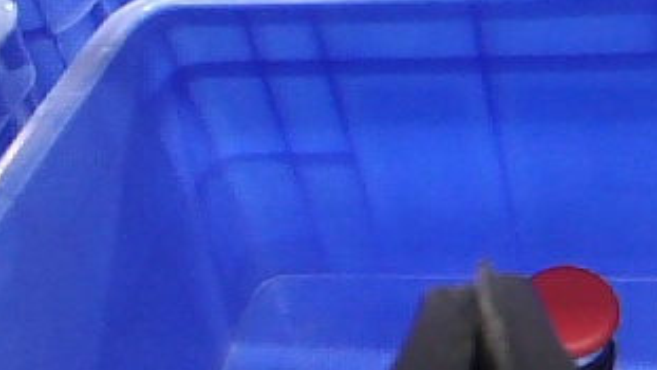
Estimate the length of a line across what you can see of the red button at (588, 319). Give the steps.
Physical size ≈ 3.2 cm
Edges: (564, 267), (602, 348)
Apparent size = sqrt((602 - 564)^2 + (348 - 267)^2) = 89 px
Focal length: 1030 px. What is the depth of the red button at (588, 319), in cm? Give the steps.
Depth = focal length * physical size / apparent size = 1030 * 3.2 / 89 = 37.0 cm
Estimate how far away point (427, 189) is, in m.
0.442
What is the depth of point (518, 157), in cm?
42.2
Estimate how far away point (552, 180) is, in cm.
42.8
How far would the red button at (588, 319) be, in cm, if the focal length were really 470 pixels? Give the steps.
Depth = focal length * physical size / apparent size = 470 * 3.2 / 89 = 16.9 cm
